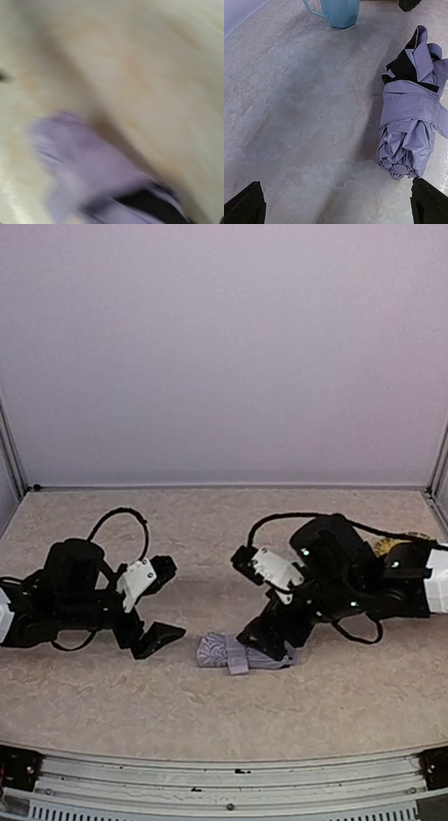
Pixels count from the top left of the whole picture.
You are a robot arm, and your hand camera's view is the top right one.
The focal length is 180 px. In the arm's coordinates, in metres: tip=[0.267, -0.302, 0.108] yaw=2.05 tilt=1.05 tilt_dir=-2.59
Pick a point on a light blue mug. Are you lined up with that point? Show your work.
Light blue mug: at (337, 5)
Where the gripper would land if lowered straight down: (349, 199)
Offset right in the picture ≈ 0.004 m
Offset up in the picture ≈ 0.305 m
Picture right, in the arm's axes = (cos(yaw), sin(yaw)) = (cos(2.05), sin(2.05)) = (-0.461, 0.887)
Picture up, in the arm's axes = (-sin(yaw), cos(yaw)) = (-0.887, -0.461)
Move = offset right · picture right + offset up · picture up = 0.004 · (-0.461, 0.887) + 0.305 · (-0.887, -0.461) = (-0.272, -0.137) m
Goal = tip + move = (0.267, -0.302) + (-0.272, -0.137) = (-0.005, -0.439) m
Distance to move = √((-0.272)² + (-0.137)²) = 0.305 m
Lined up (within 0.02 m)? 0.305 ≥ 0.02, so no
